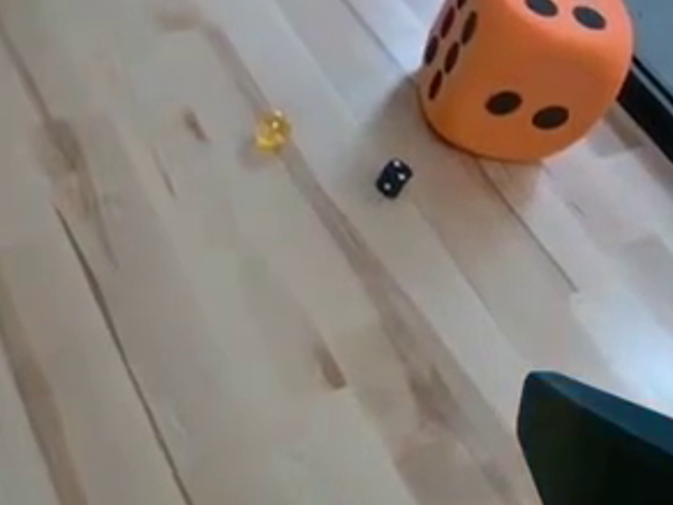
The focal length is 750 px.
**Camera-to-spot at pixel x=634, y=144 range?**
I'd say 0.496 m.

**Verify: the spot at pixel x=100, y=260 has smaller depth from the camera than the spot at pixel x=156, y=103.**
yes

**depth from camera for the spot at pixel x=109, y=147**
0.358 m.

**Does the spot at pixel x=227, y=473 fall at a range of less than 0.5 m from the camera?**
yes

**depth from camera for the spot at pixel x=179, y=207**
Estimated at 0.352 m.

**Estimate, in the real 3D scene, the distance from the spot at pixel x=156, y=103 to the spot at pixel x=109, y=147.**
Roughly 0.041 m.

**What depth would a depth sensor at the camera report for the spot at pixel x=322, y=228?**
0.375 m from the camera.

